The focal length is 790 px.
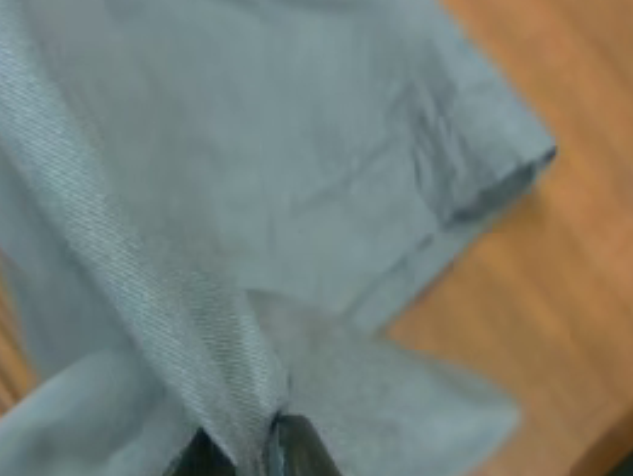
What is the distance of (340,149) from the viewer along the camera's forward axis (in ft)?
1.373

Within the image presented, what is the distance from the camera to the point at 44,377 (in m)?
0.374

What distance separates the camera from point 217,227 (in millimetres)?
391

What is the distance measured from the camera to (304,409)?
0.393 meters

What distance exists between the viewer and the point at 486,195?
0.452 m

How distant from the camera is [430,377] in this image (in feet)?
1.408

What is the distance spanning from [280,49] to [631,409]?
0.924 ft

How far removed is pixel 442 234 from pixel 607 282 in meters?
0.110

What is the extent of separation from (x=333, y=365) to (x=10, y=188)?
0.601 feet

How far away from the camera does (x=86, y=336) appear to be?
1.204 ft

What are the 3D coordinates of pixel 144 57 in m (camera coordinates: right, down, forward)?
(-0.088, -0.092, 0.388)

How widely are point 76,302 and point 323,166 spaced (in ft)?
0.469

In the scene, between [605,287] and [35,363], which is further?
[605,287]

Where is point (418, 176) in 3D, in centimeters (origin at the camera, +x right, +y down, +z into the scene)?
(5.4, -3.4, 43.2)

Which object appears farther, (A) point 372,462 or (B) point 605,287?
(B) point 605,287

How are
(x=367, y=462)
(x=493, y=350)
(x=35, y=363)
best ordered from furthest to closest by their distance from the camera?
(x=493, y=350) → (x=367, y=462) → (x=35, y=363)

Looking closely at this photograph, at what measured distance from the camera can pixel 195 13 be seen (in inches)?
15.87

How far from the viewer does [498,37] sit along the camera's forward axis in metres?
0.479

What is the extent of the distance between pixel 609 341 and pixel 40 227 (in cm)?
32.2

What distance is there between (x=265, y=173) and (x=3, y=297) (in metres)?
0.143

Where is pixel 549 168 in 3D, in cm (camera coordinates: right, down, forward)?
(13.6, -4.2, 47.5)

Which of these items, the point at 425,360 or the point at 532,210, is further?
the point at 532,210

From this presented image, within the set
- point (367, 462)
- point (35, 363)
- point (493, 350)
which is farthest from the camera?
point (493, 350)
